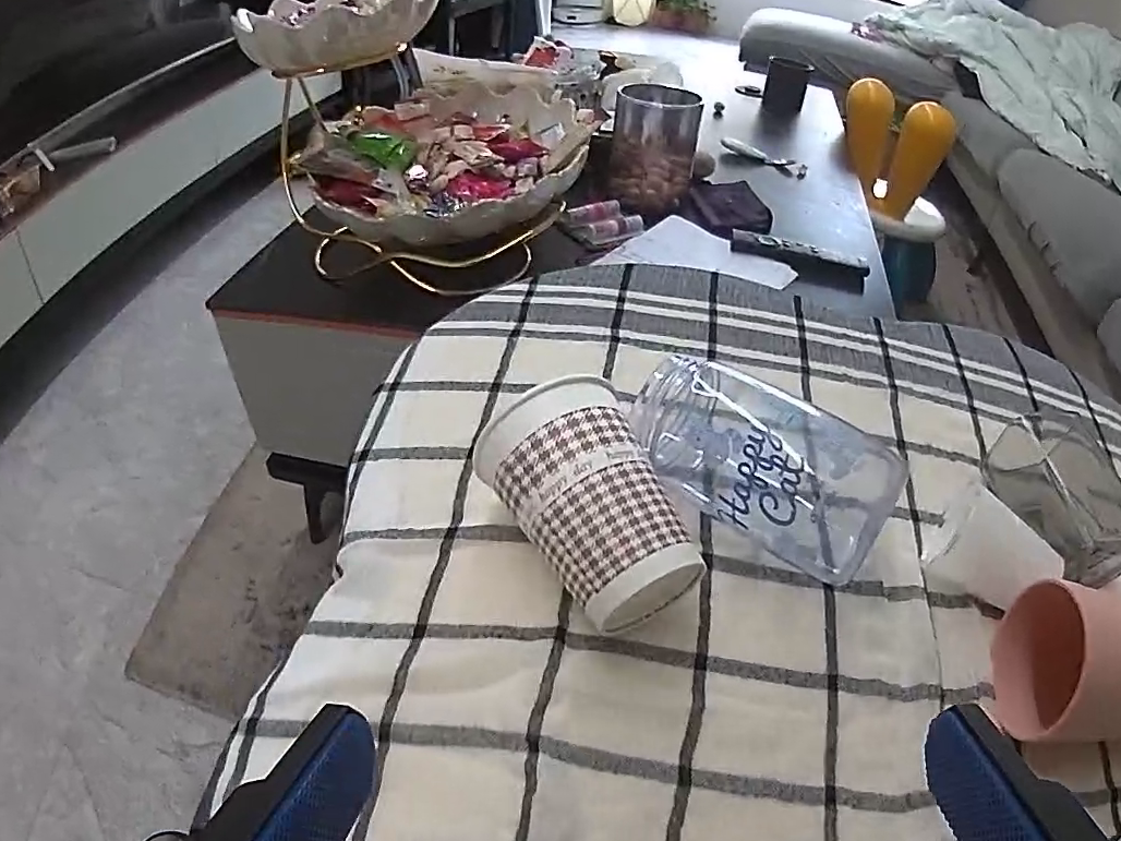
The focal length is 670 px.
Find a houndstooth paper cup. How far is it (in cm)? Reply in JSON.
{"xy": [587, 499], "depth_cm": 25.6}
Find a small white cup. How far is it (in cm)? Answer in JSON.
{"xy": [990, 543], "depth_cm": 29.1}
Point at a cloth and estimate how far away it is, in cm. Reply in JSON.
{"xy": [658, 815], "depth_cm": 23.7}
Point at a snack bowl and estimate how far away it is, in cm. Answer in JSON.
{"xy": [438, 173], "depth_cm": 54.8}
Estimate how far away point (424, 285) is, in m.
0.55
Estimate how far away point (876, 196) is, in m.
1.19
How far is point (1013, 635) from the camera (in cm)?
28.6
